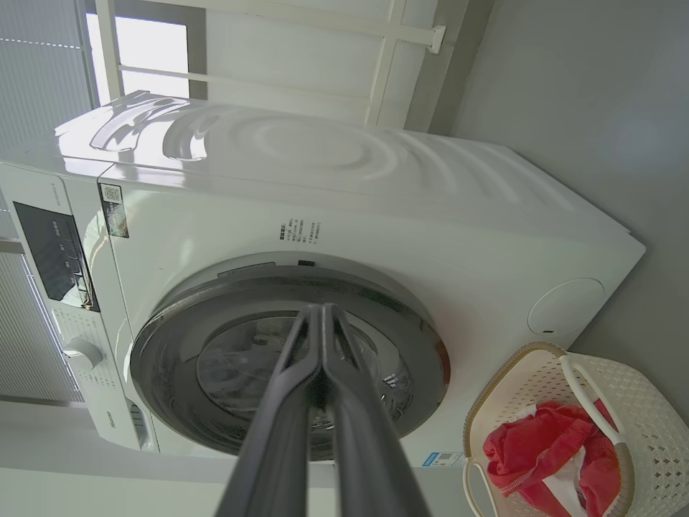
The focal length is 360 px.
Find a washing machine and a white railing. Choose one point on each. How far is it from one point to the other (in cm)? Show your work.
Washing machine: at (213, 214), depth ≈ 40.4 cm
White railing: at (388, 29), depth ≈ 100.5 cm
Gap in the image plane ≈ 69.1 cm
Depth gap = 100.5 - 40.4 = 60.1 cm
Total distance = √(gap in the image plane² + depth gap²) = √(69.1² + 60.1²) = 91.6 cm
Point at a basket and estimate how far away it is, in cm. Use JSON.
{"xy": [548, 374], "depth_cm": 49.3}
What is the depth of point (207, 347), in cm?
50.5
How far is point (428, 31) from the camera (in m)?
1.005
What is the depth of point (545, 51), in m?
0.710
